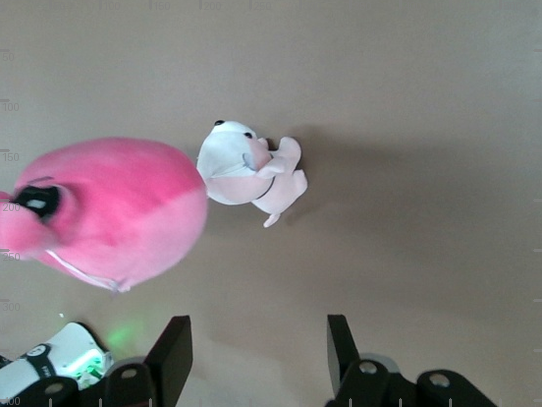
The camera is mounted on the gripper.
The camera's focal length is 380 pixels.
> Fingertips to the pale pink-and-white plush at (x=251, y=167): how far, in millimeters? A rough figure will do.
336 millimetres
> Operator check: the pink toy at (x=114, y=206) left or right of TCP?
Left
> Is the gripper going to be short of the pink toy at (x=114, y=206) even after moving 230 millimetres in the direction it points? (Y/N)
N
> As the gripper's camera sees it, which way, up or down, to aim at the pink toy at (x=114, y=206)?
Up
